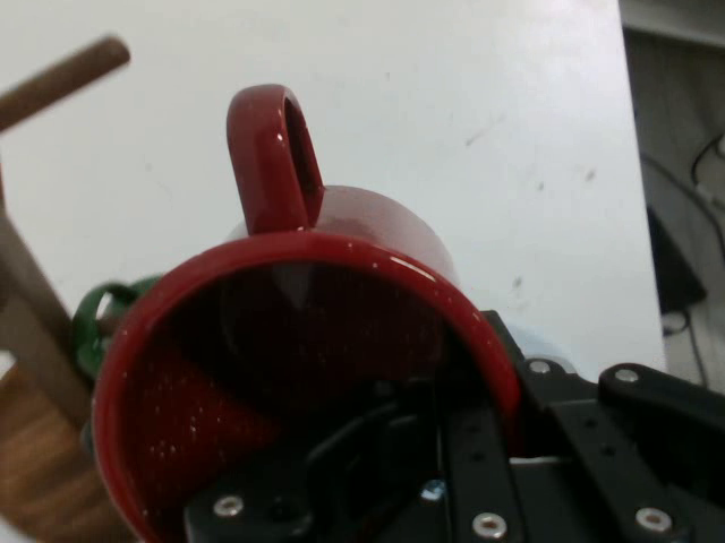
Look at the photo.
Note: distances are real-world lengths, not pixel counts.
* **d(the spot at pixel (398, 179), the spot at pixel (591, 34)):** 27.9 centimeters
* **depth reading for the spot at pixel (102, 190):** 50.4 centimeters
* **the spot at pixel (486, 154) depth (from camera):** 57.0 centimeters
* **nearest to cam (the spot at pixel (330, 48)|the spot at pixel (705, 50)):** the spot at pixel (330, 48)
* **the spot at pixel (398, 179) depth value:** 54.4 centimeters
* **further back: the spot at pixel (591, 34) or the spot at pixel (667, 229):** the spot at pixel (667, 229)
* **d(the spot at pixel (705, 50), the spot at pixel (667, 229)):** 53.9 centimeters
